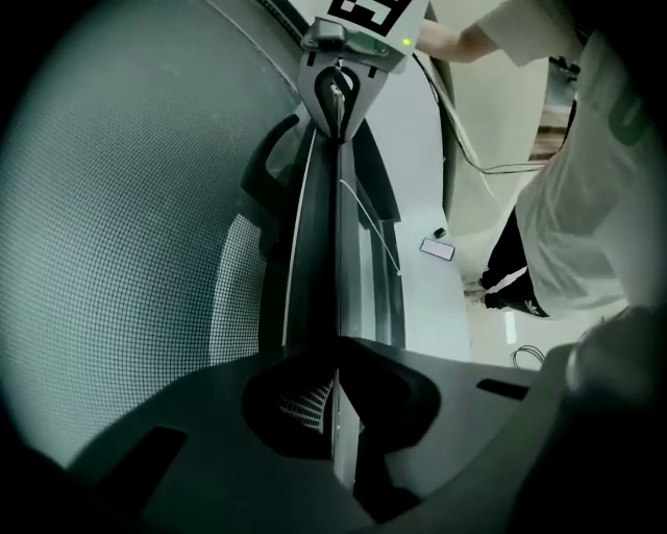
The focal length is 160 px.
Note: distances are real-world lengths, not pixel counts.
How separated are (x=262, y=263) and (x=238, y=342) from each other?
0.247 ft

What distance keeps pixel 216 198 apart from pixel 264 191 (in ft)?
0.16

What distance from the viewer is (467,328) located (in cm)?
55.2

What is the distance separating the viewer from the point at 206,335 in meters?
0.09

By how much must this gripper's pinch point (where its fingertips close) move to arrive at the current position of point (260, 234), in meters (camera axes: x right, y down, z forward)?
(-0.081, -0.084, 0.035)

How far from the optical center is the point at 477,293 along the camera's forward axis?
0.77 m

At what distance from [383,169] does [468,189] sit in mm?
426

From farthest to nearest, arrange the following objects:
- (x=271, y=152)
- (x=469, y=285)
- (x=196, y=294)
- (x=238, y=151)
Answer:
(x=469, y=285), (x=271, y=152), (x=238, y=151), (x=196, y=294)

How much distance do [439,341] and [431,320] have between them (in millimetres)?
101

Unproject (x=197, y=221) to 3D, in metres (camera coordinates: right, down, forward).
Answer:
(-0.109, -0.035, 0.100)

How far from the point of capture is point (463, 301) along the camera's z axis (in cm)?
59.8

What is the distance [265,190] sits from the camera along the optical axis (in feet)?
0.49

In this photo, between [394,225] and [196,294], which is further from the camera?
[394,225]

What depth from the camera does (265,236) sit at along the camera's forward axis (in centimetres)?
14.7

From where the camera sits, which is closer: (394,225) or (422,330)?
(422,330)

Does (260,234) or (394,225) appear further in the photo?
(394,225)

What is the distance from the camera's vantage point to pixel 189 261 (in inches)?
3.66

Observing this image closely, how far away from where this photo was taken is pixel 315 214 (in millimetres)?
141

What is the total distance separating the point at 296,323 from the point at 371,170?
2.325 feet

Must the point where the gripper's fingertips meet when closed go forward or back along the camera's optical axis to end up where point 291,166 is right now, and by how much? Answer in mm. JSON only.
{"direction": "forward", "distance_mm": 58}

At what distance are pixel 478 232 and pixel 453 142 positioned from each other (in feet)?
2.00

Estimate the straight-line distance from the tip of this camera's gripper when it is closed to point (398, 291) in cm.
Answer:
72.1

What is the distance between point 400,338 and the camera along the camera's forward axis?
0.67m

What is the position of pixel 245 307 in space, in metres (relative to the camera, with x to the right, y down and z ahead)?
(-0.082, 0.039, 0.132)

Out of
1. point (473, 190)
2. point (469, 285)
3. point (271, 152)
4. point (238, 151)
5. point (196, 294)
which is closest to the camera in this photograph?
point (196, 294)

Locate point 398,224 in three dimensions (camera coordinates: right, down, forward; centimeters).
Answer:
(38.7, -24.4, 90.0)

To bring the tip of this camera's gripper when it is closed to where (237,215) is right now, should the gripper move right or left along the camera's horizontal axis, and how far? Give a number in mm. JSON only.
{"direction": "left", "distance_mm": 96}
